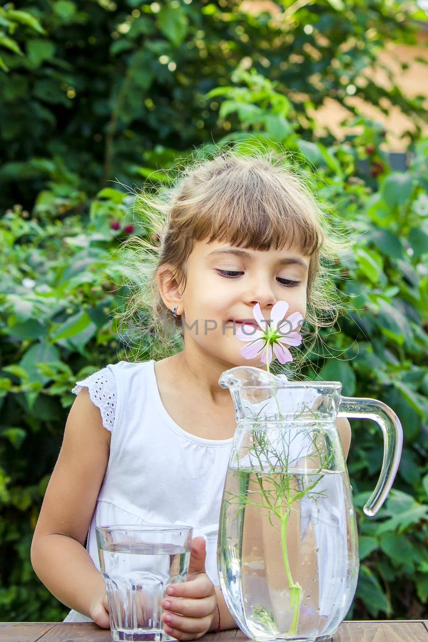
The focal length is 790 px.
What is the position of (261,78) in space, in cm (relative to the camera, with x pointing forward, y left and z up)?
(266, -16, 81)

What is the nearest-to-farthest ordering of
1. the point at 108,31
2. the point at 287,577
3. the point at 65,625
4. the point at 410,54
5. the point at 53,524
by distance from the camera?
the point at 287,577, the point at 65,625, the point at 53,524, the point at 108,31, the point at 410,54

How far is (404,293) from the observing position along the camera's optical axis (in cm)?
242

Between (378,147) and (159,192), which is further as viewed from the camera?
(378,147)

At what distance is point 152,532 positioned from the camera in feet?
2.89

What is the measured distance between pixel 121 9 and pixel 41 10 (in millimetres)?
439

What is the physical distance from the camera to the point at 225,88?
8.79 ft

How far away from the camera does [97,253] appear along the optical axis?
2.07 meters

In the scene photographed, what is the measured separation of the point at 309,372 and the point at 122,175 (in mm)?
1714

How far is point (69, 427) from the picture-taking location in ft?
4.48

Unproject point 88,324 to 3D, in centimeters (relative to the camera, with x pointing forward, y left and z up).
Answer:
(191, 30, -1)

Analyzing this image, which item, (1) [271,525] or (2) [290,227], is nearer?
(1) [271,525]

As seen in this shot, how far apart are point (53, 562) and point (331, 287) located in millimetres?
1001

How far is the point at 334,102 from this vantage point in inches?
154

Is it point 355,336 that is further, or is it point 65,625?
point 355,336

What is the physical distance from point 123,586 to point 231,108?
199 centimetres

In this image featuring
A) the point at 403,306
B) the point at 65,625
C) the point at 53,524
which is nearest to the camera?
the point at 65,625

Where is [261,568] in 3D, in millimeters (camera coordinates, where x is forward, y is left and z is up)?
(833, -50, -260)

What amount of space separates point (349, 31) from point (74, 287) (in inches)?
91.8

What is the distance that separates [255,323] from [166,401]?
313 mm

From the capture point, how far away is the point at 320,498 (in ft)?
2.77

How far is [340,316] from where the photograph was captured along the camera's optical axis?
212 centimetres

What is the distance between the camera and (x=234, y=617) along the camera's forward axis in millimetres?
890
